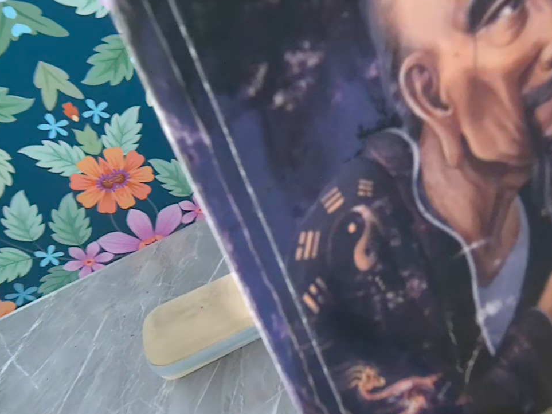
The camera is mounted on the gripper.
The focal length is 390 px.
Query: Could you estimate how far the spot at (96, 287) is from the camera?
A: 10in
B: 22in
Result: B
Query: Work out whether the purple portrait book near (477, 158) or the spot at (136, 176) is the more distant one.
A: the purple portrait book near (477, 158)
B: the spot at (136, 176)
Result: B
Query: Distance, the spot at (280, 210) to the spot at (376, 313)?
A: 1in
B: 4in
C: 2in
D: 3in
Result: A
Query: How far does the camera sit from the spot at (537, 187)?
Result: 3in.
Query: At what distance from the camera does the spot at (399, 167) appear?
A: 1in
B: 2in
C: 5in
D: 3in
Result: D
